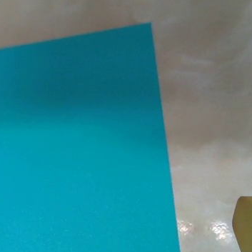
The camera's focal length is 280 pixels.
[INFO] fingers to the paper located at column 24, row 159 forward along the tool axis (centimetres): 4.2
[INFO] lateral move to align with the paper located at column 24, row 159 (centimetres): 3.4 left
